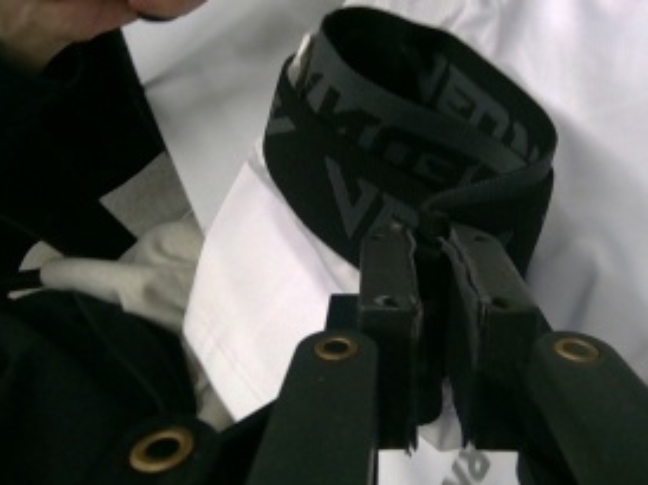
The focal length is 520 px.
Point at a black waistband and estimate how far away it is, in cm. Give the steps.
Pixel: (410, 136)
Edge pixels: (273, 114), (553, 184)
Size in the image = √((553 − 273)² + (184 − 114)²) = 289 px
Physical size ≈ 8.3 cm
Depth = focal length × physical size / size in the image = 520 × 8.3 / 289 = 14.9 cm
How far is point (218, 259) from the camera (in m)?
0.238
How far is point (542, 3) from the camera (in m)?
0.202
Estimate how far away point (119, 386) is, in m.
0.281
